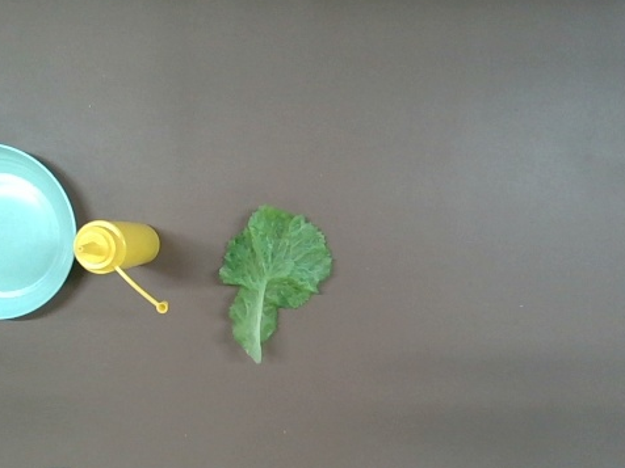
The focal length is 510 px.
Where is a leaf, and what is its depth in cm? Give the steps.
Position in the image: (277, 264)
Endpoints: (231, 317), (310, 222)
Size in pixels = sqrt((310 - 231)^2 + (317 - 222)^2) = 124 px
Actual size: about 14.0 cm
Distance = focal length * actual size / size in pixels = 510 * 14.0 / 124 = 57.6 cm
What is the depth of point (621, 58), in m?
0.544
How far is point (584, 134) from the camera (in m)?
0.557
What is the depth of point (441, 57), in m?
0.551
